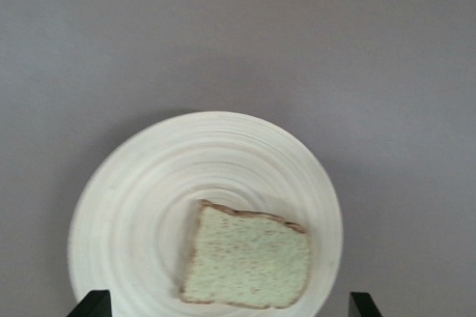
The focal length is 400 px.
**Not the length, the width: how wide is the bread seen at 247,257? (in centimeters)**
I'd estimate 14.2 cm.

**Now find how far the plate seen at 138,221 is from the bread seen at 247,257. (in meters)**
~0.131 m

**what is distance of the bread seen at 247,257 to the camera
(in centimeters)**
It's roughly 46.9 cm from the lens.

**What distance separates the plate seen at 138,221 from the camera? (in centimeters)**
Roughly 44.6 cm.

